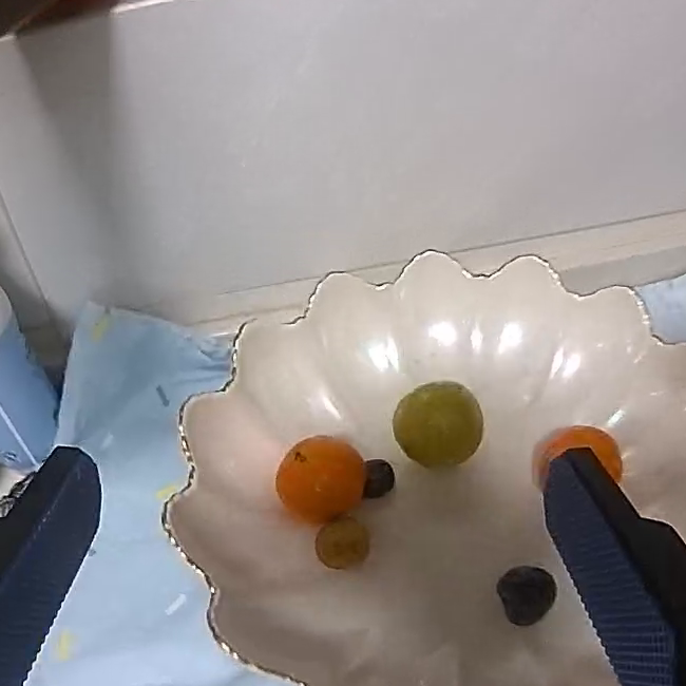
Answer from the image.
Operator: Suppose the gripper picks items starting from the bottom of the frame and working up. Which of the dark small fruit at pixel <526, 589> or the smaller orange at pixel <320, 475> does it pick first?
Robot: The dark small fruit
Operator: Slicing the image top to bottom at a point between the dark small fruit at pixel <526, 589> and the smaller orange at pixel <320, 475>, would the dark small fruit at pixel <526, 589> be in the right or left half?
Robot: Right
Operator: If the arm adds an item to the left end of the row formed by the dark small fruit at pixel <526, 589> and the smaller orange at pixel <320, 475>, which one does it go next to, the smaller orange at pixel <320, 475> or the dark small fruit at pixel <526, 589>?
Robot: The smaller orange
